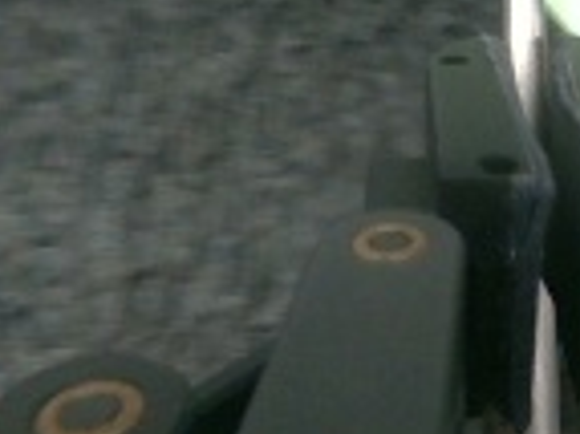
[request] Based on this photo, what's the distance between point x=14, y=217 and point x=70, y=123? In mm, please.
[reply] 17 millimeters
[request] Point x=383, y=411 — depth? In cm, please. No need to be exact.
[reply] 6 centimeters
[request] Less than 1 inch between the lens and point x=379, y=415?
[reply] No
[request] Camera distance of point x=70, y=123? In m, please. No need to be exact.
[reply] 0.15 meters
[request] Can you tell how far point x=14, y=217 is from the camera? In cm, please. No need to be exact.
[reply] 15 centimeters
